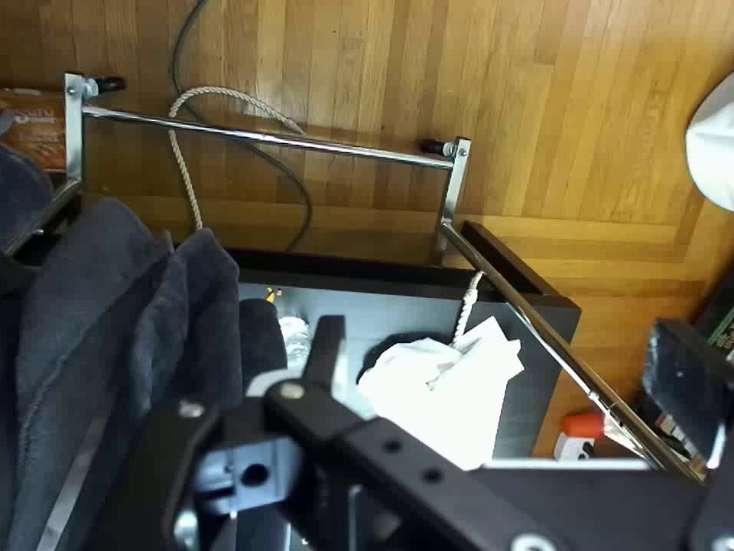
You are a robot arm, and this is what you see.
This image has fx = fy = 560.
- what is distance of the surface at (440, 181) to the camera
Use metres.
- Around 1.287 metres
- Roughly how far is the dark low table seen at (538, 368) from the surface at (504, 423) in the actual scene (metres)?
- Around 0.123 metres
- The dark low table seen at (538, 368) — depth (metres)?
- Around 0.973 metres
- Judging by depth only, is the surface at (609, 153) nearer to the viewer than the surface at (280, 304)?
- No
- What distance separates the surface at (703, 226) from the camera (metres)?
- Around 1.507 metres
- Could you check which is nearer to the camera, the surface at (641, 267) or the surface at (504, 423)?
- The surface at (504, 423)
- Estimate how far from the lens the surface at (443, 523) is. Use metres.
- Around 0.074 metres
